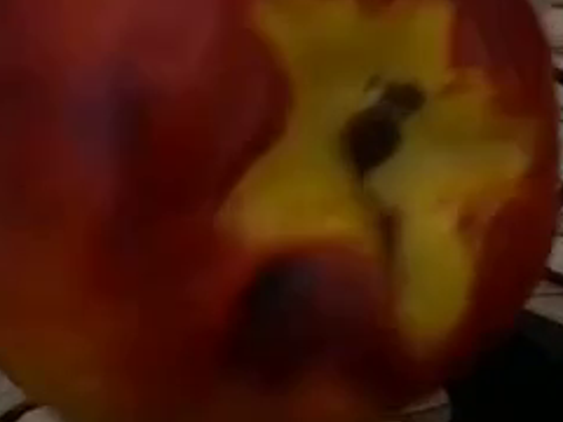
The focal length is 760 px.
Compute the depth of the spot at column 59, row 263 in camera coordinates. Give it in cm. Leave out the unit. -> 7
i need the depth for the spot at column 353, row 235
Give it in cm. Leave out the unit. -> 7
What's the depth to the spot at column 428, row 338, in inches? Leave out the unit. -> 3
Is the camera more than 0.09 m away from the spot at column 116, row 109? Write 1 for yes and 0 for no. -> 0
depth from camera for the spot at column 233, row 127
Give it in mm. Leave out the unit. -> 63
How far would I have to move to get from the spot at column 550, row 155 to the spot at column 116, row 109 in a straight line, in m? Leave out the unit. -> 0.04
